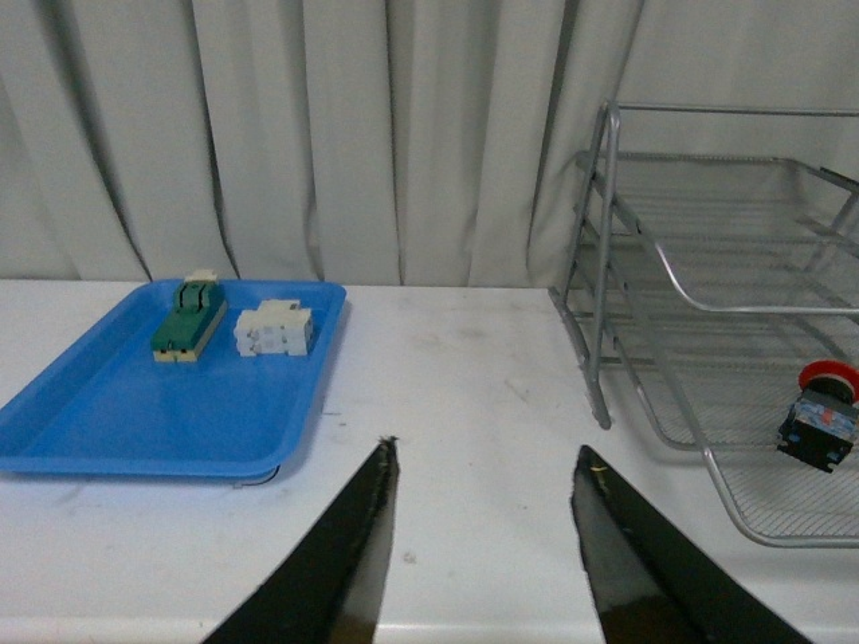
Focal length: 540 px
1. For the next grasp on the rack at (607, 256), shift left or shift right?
right
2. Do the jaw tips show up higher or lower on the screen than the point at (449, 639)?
higher
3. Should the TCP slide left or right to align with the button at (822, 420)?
right
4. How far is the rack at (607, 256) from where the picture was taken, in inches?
19 inches
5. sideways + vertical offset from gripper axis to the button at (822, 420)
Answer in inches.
9 inches to the right / 6 inches down
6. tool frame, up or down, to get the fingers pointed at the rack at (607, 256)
down
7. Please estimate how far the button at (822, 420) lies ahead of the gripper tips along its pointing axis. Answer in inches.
7 inches
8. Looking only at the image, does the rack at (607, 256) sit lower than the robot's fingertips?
no
